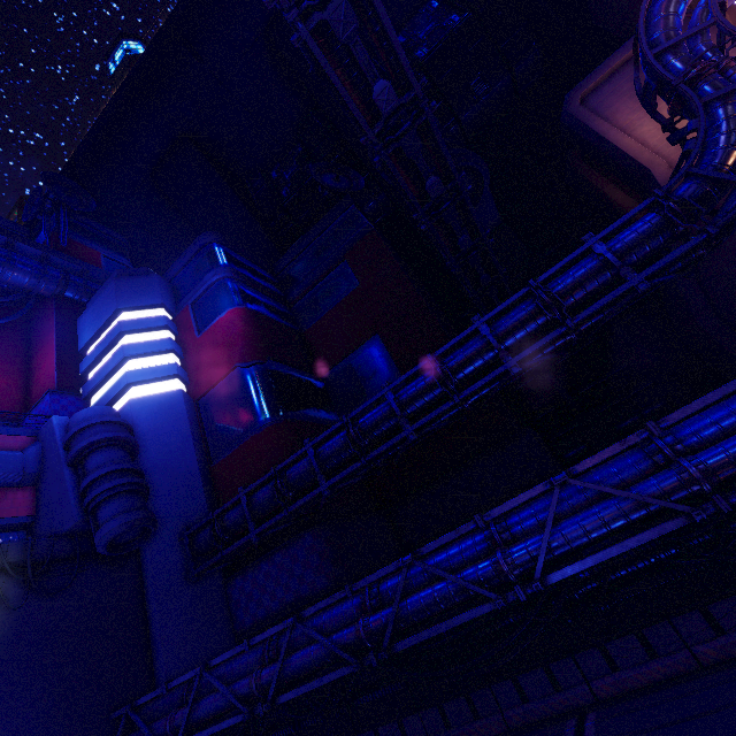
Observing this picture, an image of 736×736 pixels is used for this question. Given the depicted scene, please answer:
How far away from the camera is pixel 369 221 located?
3781 centimetres

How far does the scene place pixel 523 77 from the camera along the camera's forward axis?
47.7 m

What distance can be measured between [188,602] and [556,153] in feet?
189

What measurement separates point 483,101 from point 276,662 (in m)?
60.3

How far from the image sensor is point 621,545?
8.82 meters

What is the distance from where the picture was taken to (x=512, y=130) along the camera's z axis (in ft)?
163

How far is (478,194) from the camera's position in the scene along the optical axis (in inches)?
1241

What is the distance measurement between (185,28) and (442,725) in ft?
227

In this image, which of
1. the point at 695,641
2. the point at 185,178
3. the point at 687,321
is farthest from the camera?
the point at 185,178

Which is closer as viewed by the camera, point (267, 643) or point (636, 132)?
point (267, 643)

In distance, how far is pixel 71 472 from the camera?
65.0 ft

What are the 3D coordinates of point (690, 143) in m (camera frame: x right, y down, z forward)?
(11.36, -7.92, 12.96)

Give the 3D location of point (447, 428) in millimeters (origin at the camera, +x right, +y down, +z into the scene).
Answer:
(5457, 4122, 25125)

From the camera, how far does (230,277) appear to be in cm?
3022

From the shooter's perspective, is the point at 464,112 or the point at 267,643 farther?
the point at 464,112

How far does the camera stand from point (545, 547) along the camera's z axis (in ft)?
30.8

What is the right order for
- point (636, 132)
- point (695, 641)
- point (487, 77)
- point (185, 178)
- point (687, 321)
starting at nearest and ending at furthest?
point (695, 641) → point (687, 321) → point (636, 132) → point (487, 77) → point (185, 178)

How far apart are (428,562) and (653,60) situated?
807 inches

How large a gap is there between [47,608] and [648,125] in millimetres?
39135

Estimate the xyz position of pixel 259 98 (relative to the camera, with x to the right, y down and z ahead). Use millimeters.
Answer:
(-15439, -38312, 52281)

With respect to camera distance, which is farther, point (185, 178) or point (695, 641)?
point (185, 178)

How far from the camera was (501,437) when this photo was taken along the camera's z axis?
915 inches

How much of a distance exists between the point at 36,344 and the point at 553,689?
43411 millimetres
